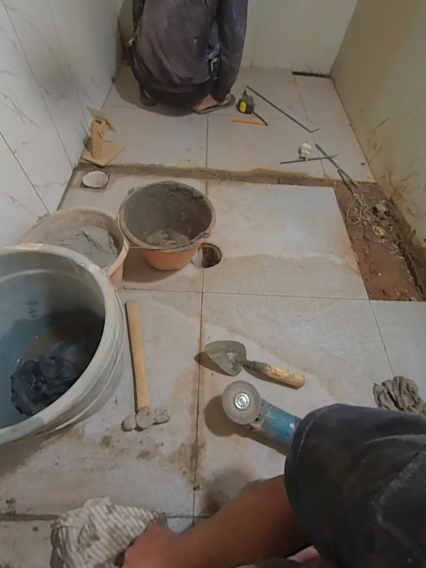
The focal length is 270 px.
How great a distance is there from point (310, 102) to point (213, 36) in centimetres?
72.7

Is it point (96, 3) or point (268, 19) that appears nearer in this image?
point (96, 3)

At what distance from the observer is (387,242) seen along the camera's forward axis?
1009 mm

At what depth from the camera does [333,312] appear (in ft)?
2.569

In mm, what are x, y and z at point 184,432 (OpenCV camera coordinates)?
(-63, 334, 596)

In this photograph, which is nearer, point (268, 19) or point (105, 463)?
point (105, 463)

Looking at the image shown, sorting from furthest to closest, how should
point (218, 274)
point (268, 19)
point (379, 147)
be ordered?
point (268, 19), point (379, 147), point (218, 274)

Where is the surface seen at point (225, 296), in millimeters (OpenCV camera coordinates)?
(38, 36, 785)

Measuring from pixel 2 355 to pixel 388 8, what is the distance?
2111mm

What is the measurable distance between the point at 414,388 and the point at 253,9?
216.5 cm

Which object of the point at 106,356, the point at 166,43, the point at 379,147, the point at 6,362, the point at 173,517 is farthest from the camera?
the point at 379,147

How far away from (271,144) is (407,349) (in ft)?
3.239

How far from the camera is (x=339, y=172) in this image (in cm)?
117.7

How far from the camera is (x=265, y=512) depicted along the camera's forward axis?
47.8cm

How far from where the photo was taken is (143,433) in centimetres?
58.8

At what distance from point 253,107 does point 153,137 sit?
0.583m

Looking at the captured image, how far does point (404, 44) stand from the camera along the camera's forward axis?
4.050ft

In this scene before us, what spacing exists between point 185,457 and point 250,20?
2.343 metres

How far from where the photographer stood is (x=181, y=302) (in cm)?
76.1

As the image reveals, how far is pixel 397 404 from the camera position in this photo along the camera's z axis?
642 millimetres

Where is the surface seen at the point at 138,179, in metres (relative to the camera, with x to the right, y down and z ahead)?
(-0.287, -0.401, 1.019)

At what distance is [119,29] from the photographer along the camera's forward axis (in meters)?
1.495

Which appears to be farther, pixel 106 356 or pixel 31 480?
pixel 31 480
